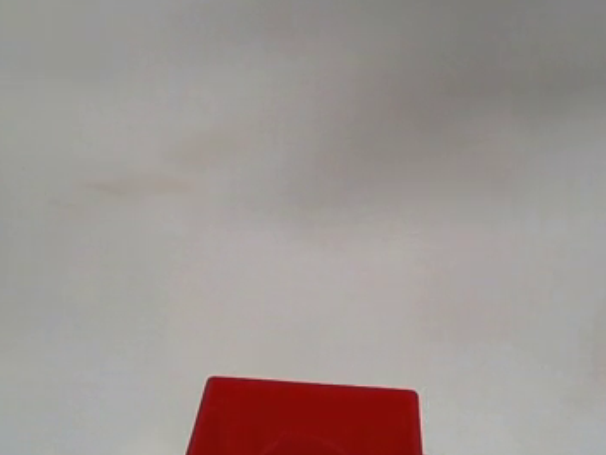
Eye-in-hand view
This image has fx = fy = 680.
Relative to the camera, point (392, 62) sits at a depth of 170 mm.
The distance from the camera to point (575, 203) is 159 mm.
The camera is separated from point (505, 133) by 162 mm.
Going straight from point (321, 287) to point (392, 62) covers 62 mm.
